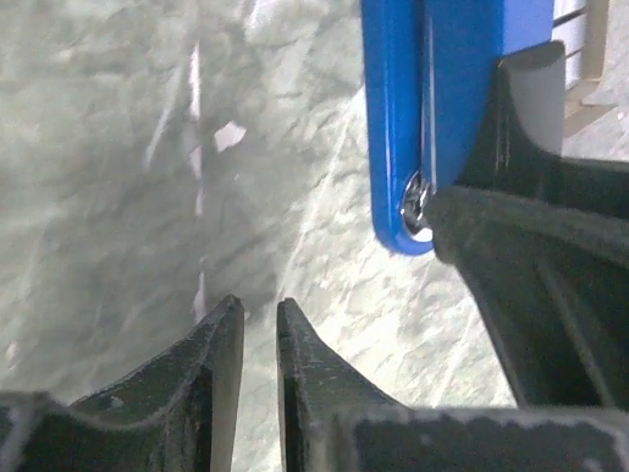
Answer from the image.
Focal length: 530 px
camera proximity the stapler at pixel (x=423, y=71) vs the surface at (x=207, y=445) ... The surface at (x=207, y=445)
distance from camera to the surface at (x=599, y=248) ... 11 cm
the surface at (x=462, y=219) distance to camera ... 14 cm
depth to the surface at (x=494, y=34) ... 12 cm
camera depth of the surface at (x=517, y=234) ... 12 cm
